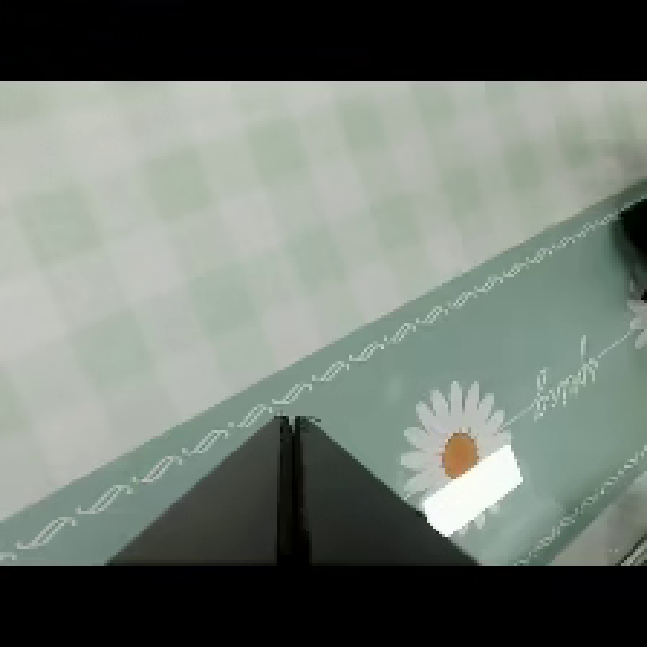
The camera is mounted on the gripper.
**Question:** Which is closer to the camera if you compare the point at (440,463) and the point at (131,180)?
**Answer:** Of the point at (440,463) and the point at (131,180), the lower depth value goes to the point at (131,180).

**Question:** Taking depth into account, what's the distance between the point at (478,376) and the point at (137,183)? In centimeters, please.
**Answer:** The point at (478,376) and the point at (137,183) are 30.3 cm apart.

**Question:** Identify the one closer to the camera: the point at (137,183) or the point at (478,376).
**Answer:** Between the point at (137,183) and the point at (478,376), the one more in the foreground is the point at (137,183).

